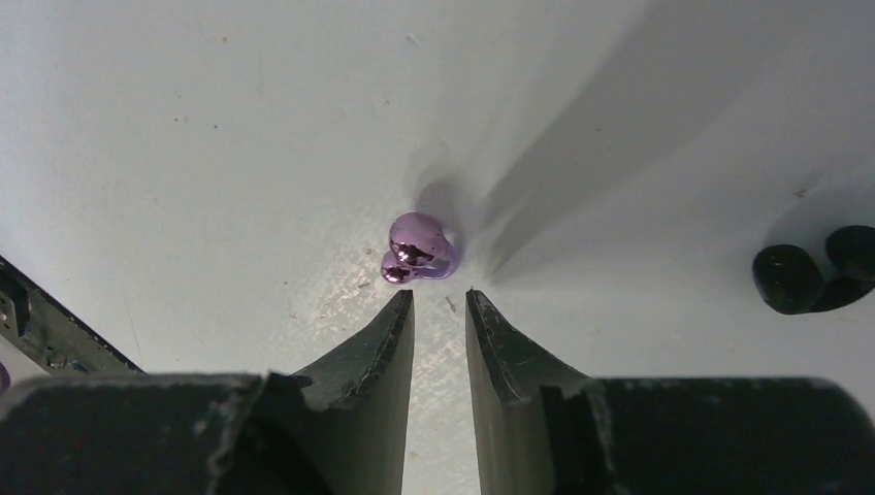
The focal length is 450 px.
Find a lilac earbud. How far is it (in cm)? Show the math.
Location: (420, 257)
Edge pixels: (413, 213), (422, 278)
Apparent size = √((422 - 413)² + (278 - 213)²) = 66 px
True size ≈ 2.2 cm
Distance from the camera = focal length · true size / apparent size = 450 · 2.2 / 66 = 15.0 cm
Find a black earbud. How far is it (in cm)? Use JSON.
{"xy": [797, 293], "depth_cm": 10.5}
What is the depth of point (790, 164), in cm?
10.2
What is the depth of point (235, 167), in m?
0.173
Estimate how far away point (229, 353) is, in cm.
24.9
